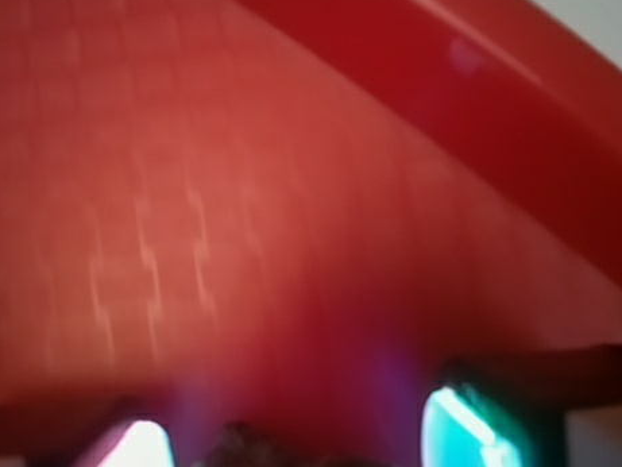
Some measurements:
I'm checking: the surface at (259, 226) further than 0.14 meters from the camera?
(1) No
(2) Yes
(1) No
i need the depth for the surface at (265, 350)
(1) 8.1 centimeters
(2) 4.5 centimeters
(1) 8.1 centimeters
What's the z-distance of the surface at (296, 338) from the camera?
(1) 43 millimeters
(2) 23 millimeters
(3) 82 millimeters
(3) 82 millimeters
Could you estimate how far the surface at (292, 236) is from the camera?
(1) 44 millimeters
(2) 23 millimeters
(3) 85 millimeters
(3) 85 millimeters
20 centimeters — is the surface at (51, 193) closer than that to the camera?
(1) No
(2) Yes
(2) Yes
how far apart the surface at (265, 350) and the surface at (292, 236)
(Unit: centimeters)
2.2 centimeters
